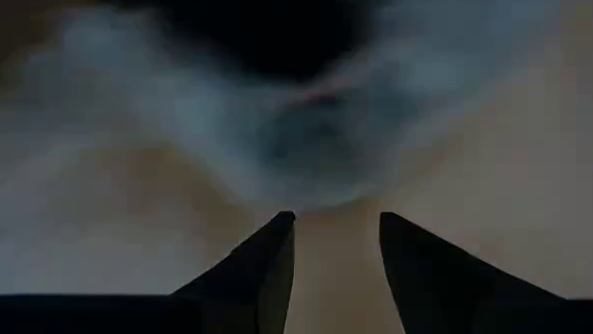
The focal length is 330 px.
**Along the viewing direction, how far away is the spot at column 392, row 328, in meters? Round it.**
0.16 m

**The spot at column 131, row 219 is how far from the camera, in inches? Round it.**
8 in

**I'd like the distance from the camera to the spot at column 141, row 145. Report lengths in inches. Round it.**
9 in

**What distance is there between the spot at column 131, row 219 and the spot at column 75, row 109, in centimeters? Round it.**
10 cm

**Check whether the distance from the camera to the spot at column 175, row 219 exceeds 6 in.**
yes

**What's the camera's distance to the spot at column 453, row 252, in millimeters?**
74 mm

